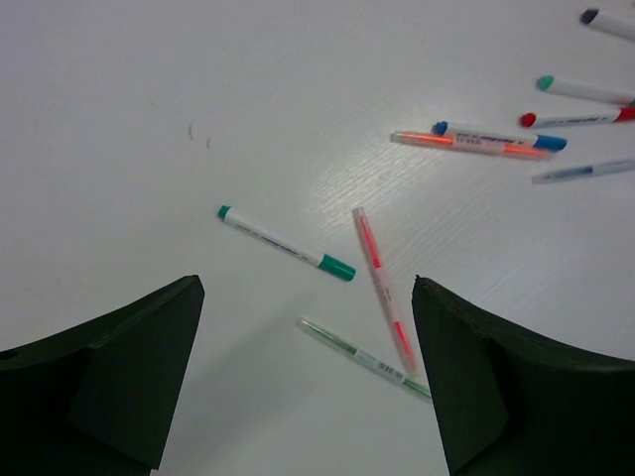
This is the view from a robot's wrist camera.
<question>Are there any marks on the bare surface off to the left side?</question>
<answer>Yes, there are a couple of short, faint dark marks on the pale surface.</answer>
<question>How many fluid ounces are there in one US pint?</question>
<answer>There are 16 US fluid ounces in one US pint.</answer>
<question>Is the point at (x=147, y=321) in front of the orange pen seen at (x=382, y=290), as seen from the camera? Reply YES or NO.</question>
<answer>YES</answer>
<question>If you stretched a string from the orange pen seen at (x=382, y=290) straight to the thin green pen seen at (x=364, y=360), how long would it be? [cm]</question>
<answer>6.1</answer>
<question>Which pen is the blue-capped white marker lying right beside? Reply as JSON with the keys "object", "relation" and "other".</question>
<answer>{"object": "blue-capped white marker", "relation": "next to", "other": "orange pen"}</answer>
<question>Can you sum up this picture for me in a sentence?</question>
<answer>Several colourful pens and capped markers lie scattered on a pale surface, with two dark gripper fingers reaching in from the bottom.</answer>
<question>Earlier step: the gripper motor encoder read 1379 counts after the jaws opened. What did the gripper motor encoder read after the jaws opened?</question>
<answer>1379 counts</answer>
